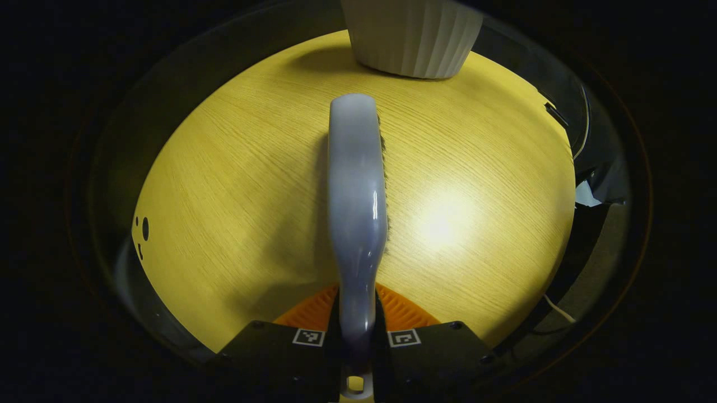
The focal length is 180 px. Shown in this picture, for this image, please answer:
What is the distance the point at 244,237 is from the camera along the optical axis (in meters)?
0.15

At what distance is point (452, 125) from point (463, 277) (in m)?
0.18

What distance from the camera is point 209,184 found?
163 millimetres

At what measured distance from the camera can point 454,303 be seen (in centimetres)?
13.0

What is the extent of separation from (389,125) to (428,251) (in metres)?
0.14

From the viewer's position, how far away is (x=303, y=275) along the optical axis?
0.470ft

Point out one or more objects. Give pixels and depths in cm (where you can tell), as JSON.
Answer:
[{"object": "yellow wooden desktop", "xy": [236, 184], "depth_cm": 16.1}, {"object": "white ribbed pot", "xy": [411, 37]}, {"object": "small pale broom", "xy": [357, 196]}]

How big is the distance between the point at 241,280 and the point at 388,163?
20.3cm

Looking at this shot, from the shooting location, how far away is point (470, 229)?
0.467ft

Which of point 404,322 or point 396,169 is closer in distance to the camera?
point 404,322

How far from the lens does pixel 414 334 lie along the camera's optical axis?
0.198 ft

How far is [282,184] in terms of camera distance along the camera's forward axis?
0.16 m

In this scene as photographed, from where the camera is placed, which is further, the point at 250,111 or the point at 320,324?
the point at 250,111

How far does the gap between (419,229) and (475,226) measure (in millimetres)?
58

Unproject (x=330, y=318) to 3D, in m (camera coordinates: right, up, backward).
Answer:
(-0.015, -0.074, -0.082)

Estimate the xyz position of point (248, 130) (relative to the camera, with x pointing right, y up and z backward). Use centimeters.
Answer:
(-13.4, 10.2, -17.4)

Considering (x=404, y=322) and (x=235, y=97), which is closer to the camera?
(x=404, y=322)

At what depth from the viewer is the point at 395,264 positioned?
141 mm
